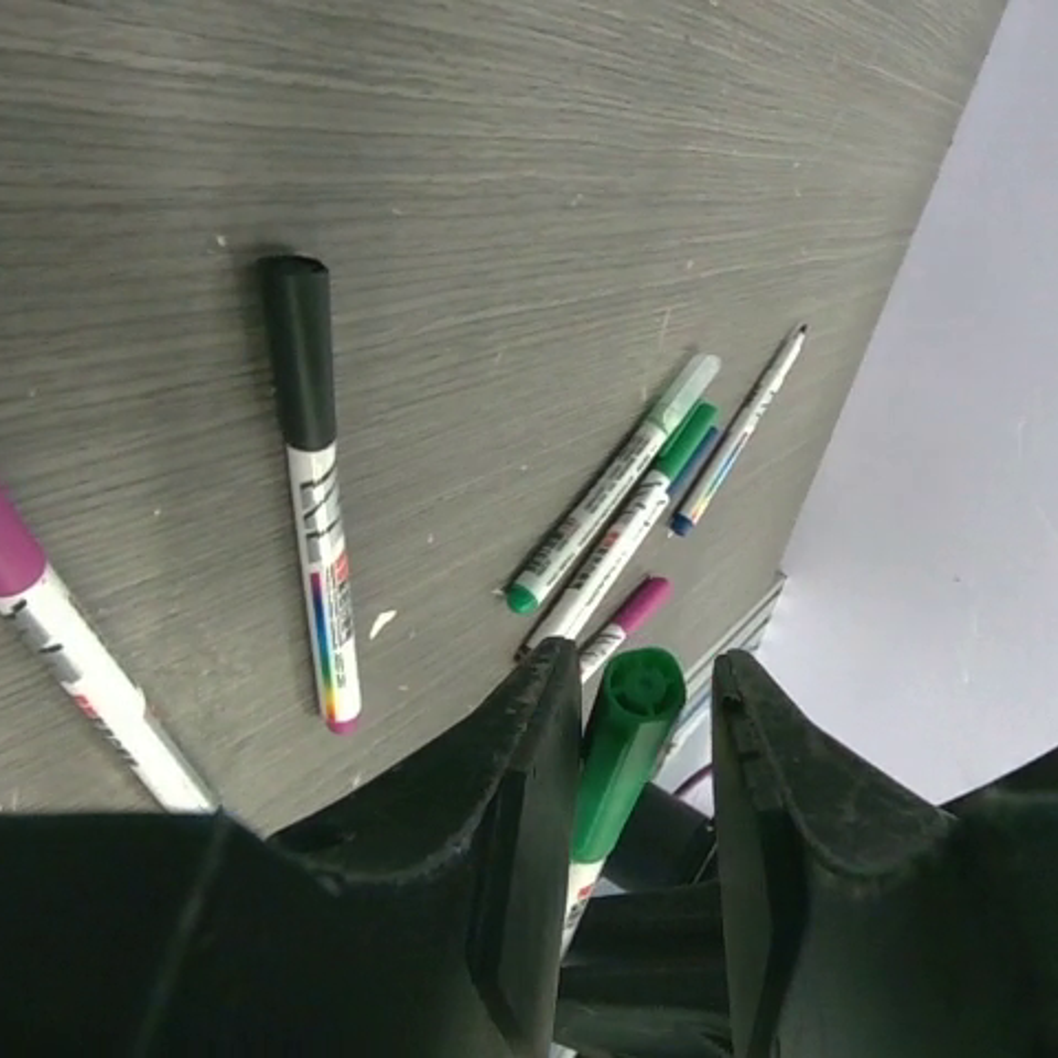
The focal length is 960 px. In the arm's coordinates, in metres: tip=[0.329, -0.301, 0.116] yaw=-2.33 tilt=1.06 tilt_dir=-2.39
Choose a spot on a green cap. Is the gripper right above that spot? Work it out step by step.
Green cap: pixel (640, 684)
Where the gripper would land: (190, 426)
Gap right in the picture ~ -0.010 m, after correcting for the viewing angle (in raw pixels, the point is right of the landing spot)
Gap up in the picture ~ 0.011 m, after correcting for the viewing angle (in raw pixels, the point is below the landing spot)
Picture right, in the arm's axes = (cos(yaw), sin(yaw)) = (cos(-2.33), sin(-2.33)) = (-0.688, -0.725)
Picture up, in the arm's axes = (-sin(yaw), cos(yaw)) = (0.725, -0.688)
Move = gap right * picture right + gap up * picture up = -0.010 * (-0.688, -0.725) + 0.011 * (0.725, -0.688) = (0.015, 0.000) m
New position = tip + move = (0.329, -0.301) + (0.015, 0.000) = (0.344, -0.301) m
Distance to move = sqrt(0.015**2 + 0.000**2) = 0.015 m
Lined up (within 0.02 m)? 0.015 < 0.02, so yes
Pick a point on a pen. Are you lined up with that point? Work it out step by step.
Pen: pixel (296, 296)
Where the gripper would land: (190, 426)
Gap right in the picture ~ 0.025 m
Gap up in the picture ~ 0.018 m
Picture right, in the arm's axes = (cos(yaw), sin(yaw)) = (cos(-2.33), sin(-2.33)) = (-0.688, -0.725)
Picture up, in the arm's axes = (-sin(yaw), cos(yaw)) = (0.725, -0.688)
Move = gap right * picture right + gap up * picture up = 0.025 * (-0.688, -0.725) + 0.018 * (0.725, -0.688) = (-0.004, -0.031) m
New position = tip + move = (0.329, -0.301) + (-0.004, -0.031) = (0.325, -0.332) m
Distance to move = sqrt((-0.004)**2 + (-0.031)**2) = 0.031 m
Lined up (within 0.02 m)? 0.031 >= 0.02, so no
